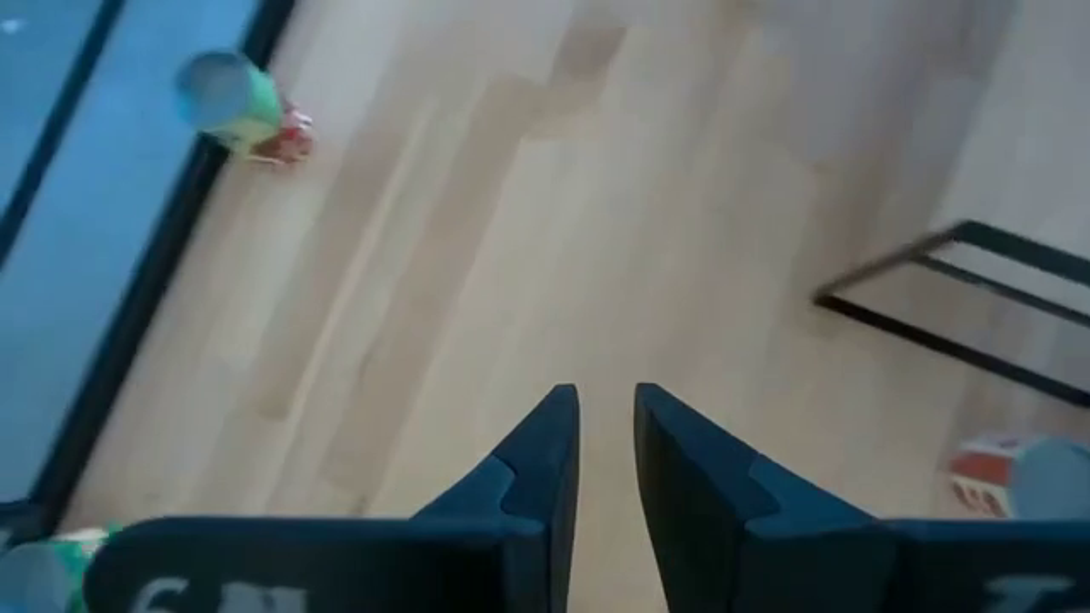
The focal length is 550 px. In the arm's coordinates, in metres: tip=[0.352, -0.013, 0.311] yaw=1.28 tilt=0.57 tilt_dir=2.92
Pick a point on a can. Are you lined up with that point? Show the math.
Can: at (1019, 474)
Going straight down, the gripper lands at: (585, 427)
Offset right in the image ≈ 0.264 m
Offset up in the image ≈ -0.032 m
Image right, in the arm's axes = (cos(yaw), sin(yaw)) = (cos(1.28), sin(1.28)) = (0.287, 0.958)
Image up, in the arm's axes = (-sin(yaw), cos(yaw)) = (-0.958, 0.287)
Move = offset right × image right + offset up × image up = 0.264 × (0.287, 0.958) + (-0.032) × (-0.958, 0.287) = (0.106, 0.244) m
Goal = tip + move = (0.352, -0.013) + (0.106, 0.244) = (0.458, 0.231) m
Distance to move = √(0.106² + 0.244²) = 0.266 m
Lined up (within 0.02 m)? 0.266 ≥ 0.02, so no
